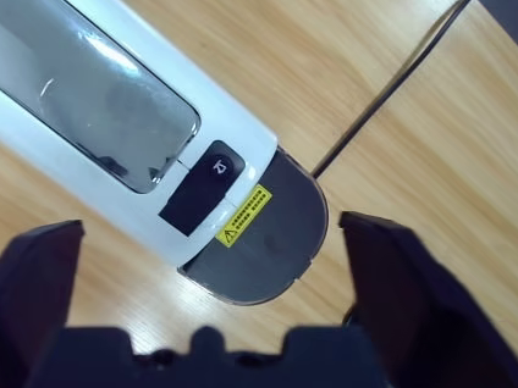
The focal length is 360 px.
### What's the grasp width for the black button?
Roughly 20 millimeters.

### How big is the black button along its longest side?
Roughly 48 millimeters.

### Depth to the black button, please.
Roughly 178 millimeters.

